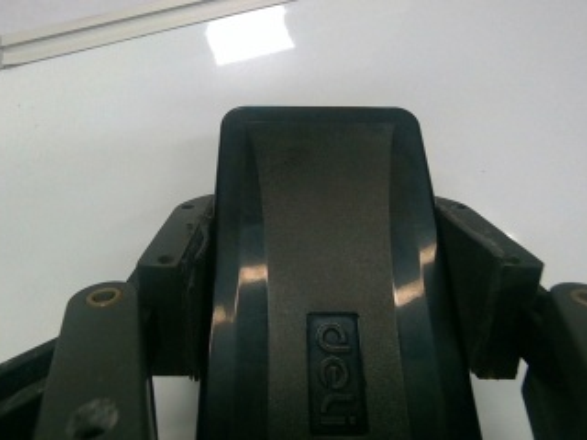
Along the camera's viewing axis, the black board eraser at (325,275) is 7.5 cm out.
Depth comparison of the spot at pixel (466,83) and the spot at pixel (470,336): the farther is the spot at pixel (466,83).
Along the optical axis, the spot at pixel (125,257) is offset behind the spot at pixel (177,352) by 4.6 cm.
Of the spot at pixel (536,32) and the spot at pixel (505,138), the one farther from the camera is the spot at pixel (536,32).
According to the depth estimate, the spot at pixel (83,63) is 14.8 cm from the camera.
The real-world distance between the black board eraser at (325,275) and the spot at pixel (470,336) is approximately 2.8 cm.
